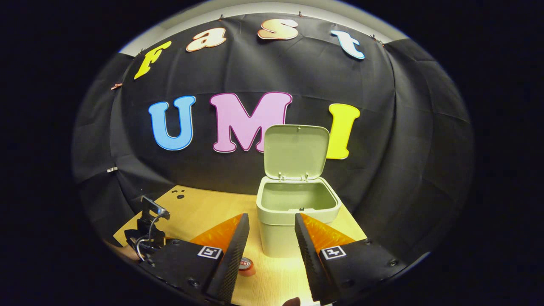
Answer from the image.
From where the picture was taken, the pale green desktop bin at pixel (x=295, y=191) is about 47.6 cm away.
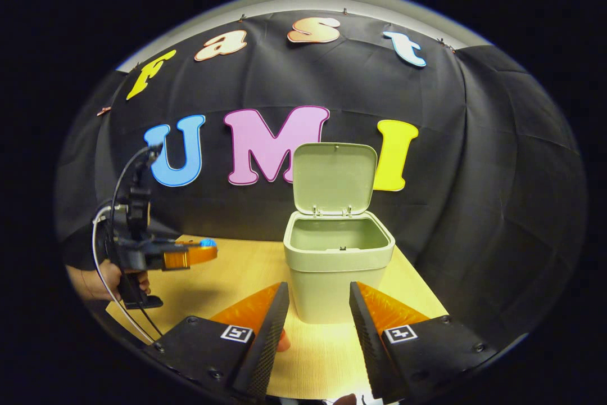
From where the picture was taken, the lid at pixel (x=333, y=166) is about 40.0 cm away.
